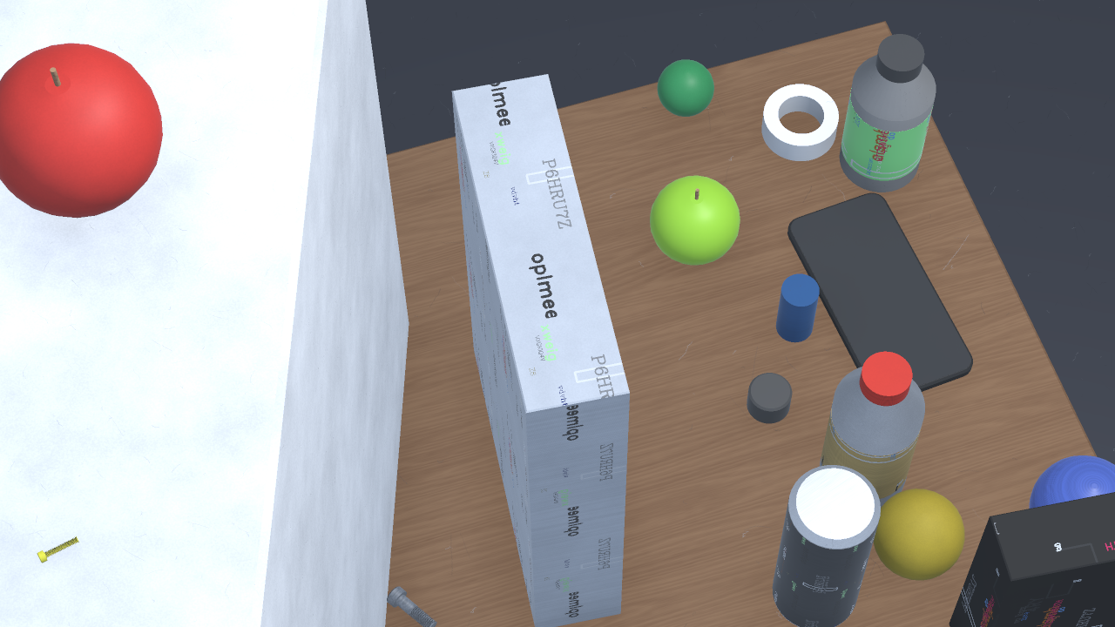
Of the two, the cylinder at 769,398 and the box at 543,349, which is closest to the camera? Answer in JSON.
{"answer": "box"}
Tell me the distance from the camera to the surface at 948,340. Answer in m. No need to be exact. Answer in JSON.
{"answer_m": 1.5}
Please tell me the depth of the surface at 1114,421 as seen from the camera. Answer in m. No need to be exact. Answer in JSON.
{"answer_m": 2.3}
